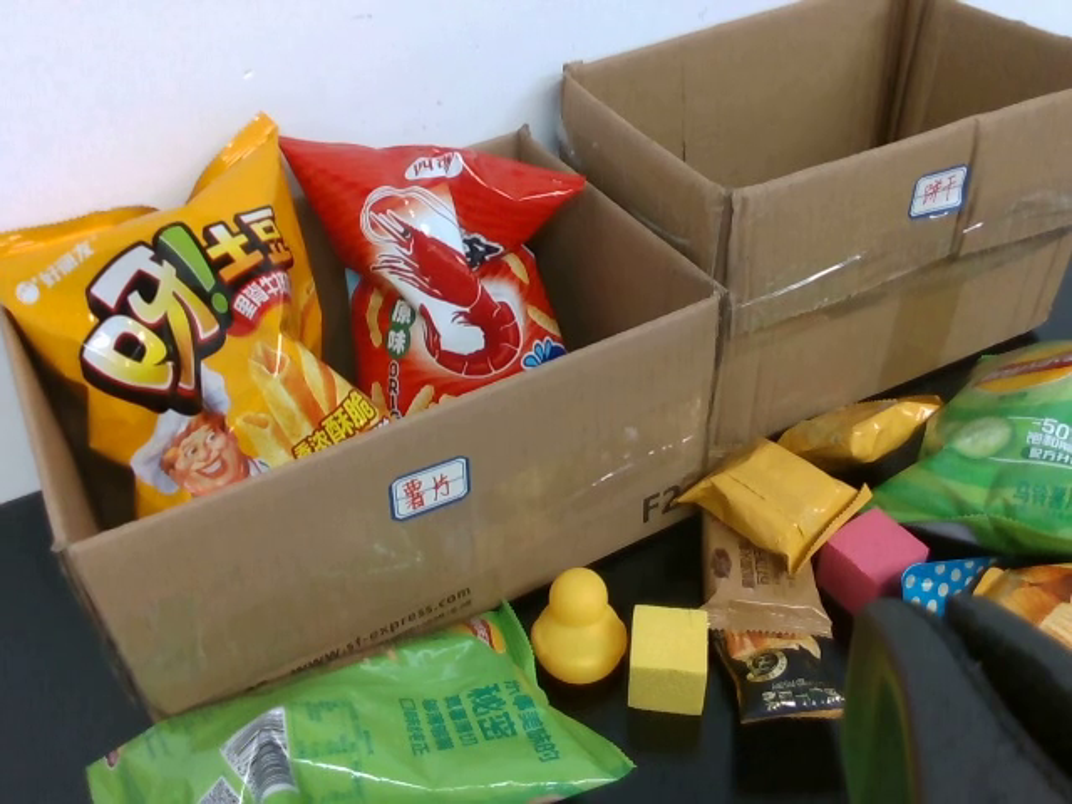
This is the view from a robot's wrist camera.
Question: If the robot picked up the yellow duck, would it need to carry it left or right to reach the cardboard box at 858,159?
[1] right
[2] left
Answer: 1

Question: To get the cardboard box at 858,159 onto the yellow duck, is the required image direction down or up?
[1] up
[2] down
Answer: 2

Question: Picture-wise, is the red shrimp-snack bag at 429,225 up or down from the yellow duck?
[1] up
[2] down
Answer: 1

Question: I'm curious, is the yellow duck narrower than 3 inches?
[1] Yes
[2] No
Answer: 1

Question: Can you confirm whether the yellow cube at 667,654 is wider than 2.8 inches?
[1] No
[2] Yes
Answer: 1

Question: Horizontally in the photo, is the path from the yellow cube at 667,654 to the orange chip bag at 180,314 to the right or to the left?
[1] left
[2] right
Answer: 1

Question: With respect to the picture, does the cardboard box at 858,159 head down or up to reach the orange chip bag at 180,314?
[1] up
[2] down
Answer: 2

